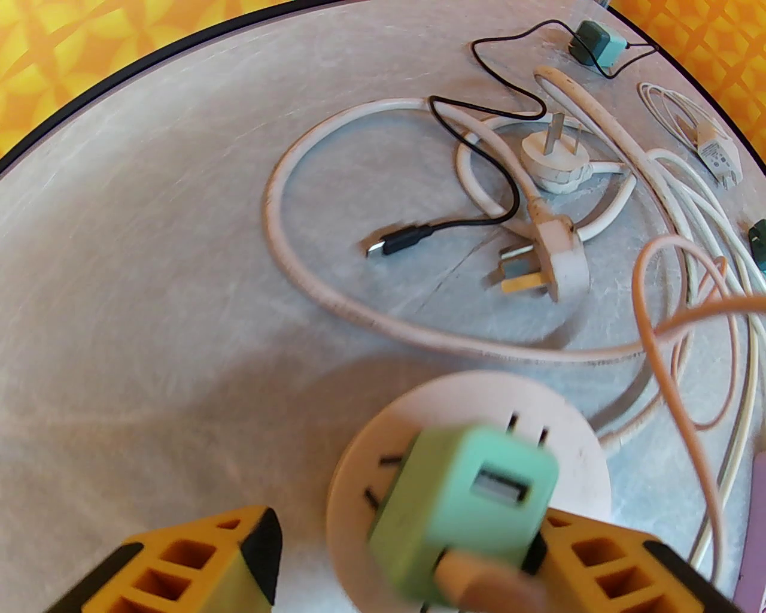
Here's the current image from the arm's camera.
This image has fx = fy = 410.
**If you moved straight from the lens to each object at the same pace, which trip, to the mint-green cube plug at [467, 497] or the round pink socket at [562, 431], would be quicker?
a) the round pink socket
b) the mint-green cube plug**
b) the mint-green cube plug

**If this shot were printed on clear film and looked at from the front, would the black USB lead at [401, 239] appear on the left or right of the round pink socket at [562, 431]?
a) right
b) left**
b) left

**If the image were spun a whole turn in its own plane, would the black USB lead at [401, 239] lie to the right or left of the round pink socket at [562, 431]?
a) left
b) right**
a) left

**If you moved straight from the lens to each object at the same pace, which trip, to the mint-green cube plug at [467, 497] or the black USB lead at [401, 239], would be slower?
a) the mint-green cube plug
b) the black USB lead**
b) the black USB lead

